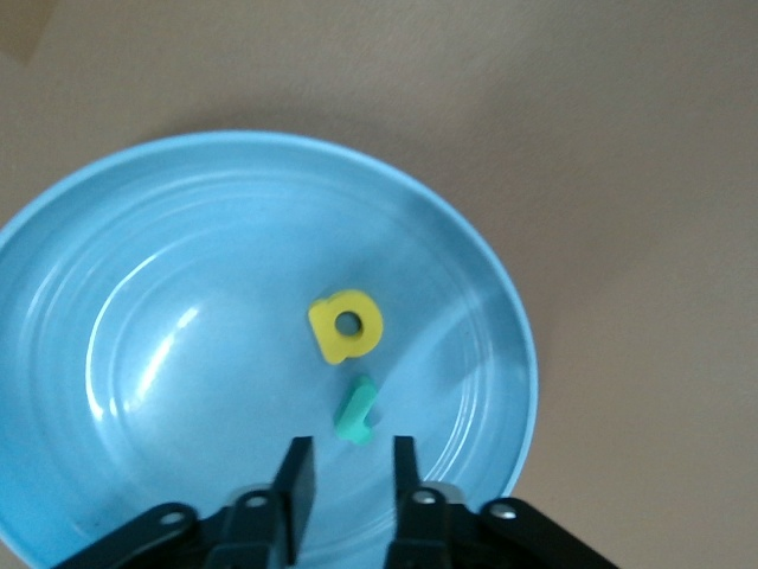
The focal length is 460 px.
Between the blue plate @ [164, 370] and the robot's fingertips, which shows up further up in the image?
The blue plate @ [164, 370] is further up in the image.
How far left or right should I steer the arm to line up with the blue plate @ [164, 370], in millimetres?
71 millimetres left or so.
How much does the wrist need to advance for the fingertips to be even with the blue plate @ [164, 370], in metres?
0.008 metres in the pointing direction.
